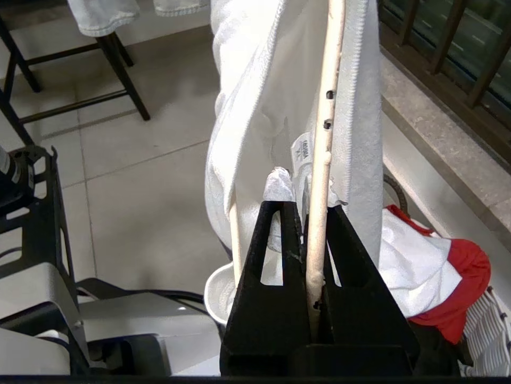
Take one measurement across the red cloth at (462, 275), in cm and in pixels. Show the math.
Actual span ≈ 13.1 cm
Edges: (435, 326), (478, 246)
Span in the image = √((478 - 435)² + (326 - 246)²) = 91 px
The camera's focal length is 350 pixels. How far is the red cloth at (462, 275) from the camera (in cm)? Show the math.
Depth = focal length × actual span / span in the image = 350 × 13.1 / 91 = 50.4 cm
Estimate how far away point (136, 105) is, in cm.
125.1
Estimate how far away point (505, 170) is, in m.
0.687
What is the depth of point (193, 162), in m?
1.160
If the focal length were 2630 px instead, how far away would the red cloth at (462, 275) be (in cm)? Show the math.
Depth = focal length × actual span / span in the image = 2630 × 13.1 / 91 = 378.6 cm
